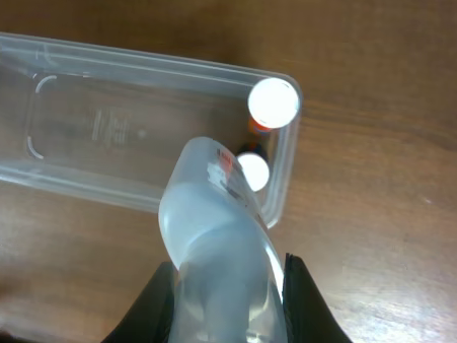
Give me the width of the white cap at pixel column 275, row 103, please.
About 34 mm.
